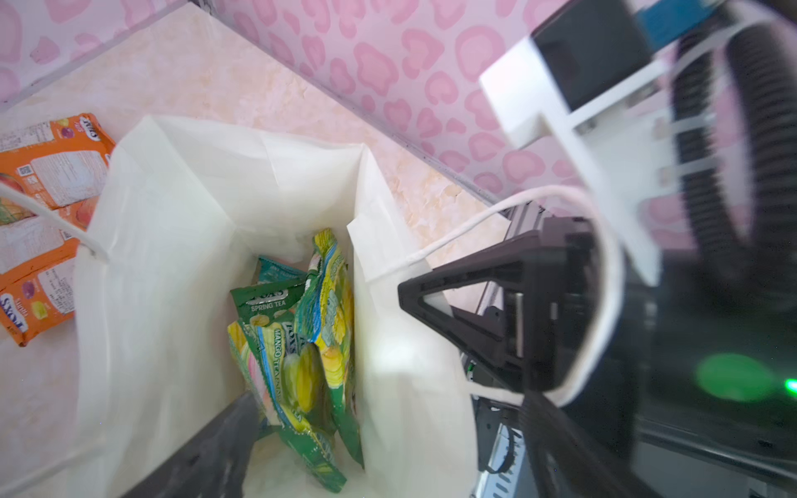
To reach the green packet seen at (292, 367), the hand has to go left.
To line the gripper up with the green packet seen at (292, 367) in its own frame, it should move 7.6 centimeters to the left and 8.9 centimeters down.
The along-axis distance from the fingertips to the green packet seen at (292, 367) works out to 9.3 centimeters.
